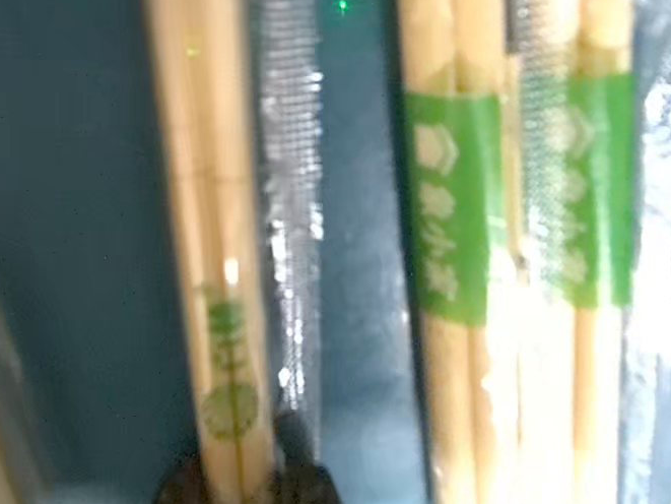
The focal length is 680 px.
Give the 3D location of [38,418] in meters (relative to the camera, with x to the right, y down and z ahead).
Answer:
(-0.038, 0.019, 0.087)

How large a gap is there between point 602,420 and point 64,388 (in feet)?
0.223

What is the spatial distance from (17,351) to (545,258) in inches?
2.53

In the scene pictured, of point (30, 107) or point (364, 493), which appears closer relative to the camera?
point (30, 107)

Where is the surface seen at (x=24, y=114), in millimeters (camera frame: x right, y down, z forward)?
(-35, -14, 71)

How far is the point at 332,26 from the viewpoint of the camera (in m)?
0.069

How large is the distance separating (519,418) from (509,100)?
0.039 meters

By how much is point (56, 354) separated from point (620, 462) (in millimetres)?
76

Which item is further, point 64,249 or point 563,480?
point 563,480

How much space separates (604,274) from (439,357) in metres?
0.021

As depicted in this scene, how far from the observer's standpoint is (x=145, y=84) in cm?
7.1

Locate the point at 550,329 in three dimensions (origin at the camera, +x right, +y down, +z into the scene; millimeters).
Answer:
(25, 8, 89)

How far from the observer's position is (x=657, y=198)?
0.285 feet

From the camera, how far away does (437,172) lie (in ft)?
0.249

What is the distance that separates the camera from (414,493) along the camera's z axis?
0.099m

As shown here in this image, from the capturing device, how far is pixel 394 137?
76 millimetres

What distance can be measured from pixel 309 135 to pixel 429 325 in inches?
1.04

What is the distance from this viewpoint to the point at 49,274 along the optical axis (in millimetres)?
80

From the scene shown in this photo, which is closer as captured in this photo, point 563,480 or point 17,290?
point 17,290

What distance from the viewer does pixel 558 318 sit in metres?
0.089

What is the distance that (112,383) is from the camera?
88mm
